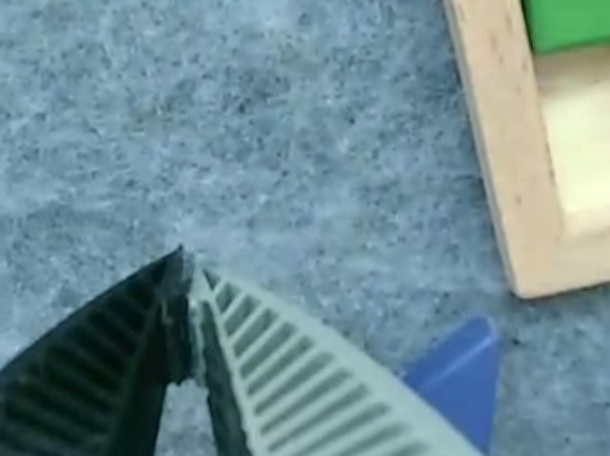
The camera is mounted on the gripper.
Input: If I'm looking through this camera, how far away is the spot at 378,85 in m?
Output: 0.131
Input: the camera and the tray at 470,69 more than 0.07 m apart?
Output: Yes.
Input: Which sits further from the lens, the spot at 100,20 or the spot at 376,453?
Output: spot at 100,20
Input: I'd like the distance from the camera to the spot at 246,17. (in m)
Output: 0.128
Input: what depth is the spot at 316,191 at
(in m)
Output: 0.137
